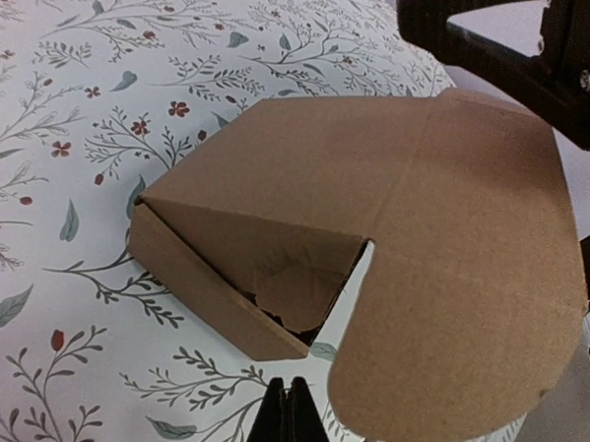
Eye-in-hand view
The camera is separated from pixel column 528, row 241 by 2.9 in.
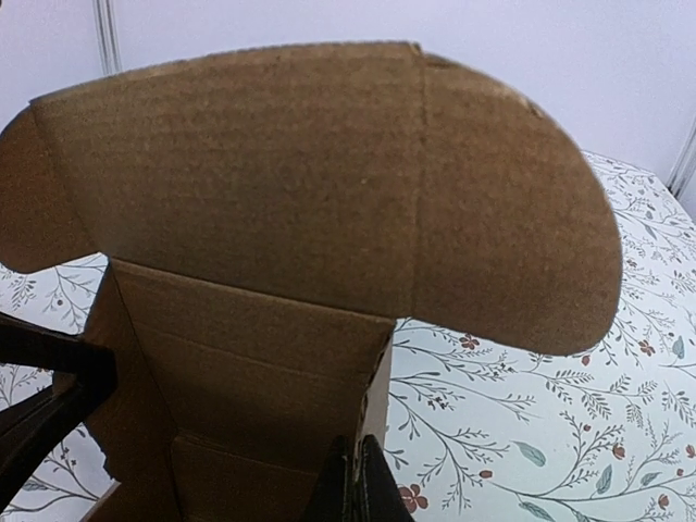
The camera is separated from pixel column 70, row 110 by 2.8 in.
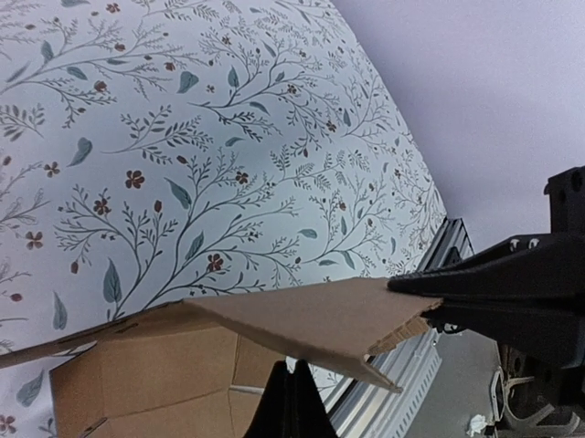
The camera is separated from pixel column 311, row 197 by 13.9 in.
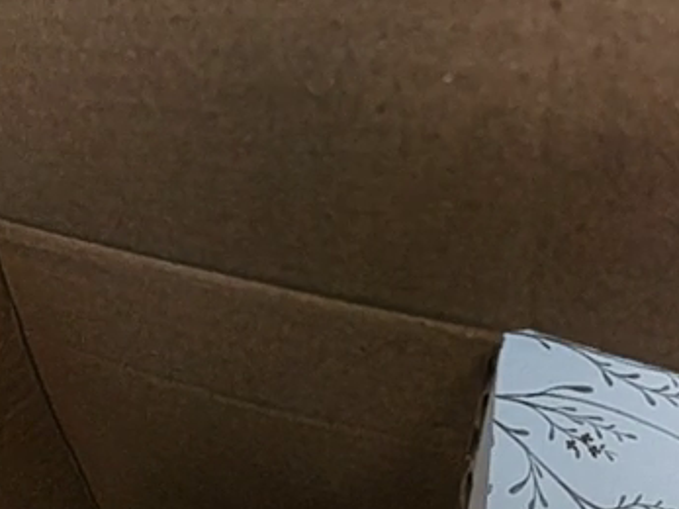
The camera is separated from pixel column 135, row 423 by 5.2 in.
